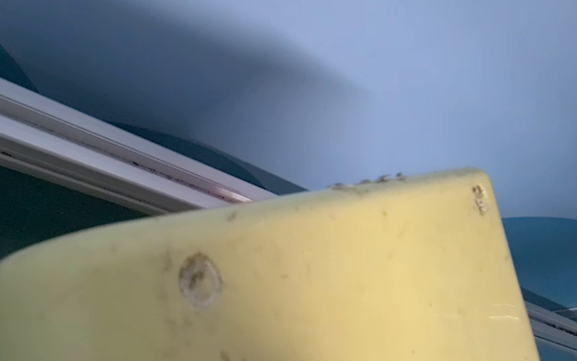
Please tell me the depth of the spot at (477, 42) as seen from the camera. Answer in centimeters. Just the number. 26.5
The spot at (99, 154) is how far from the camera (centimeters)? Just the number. 22.5
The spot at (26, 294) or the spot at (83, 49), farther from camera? spot at (83, 49)
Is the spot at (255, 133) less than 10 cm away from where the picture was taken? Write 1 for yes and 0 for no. 0
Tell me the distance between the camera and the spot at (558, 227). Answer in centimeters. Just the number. 48.2
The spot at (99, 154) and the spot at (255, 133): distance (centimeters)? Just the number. 12.4
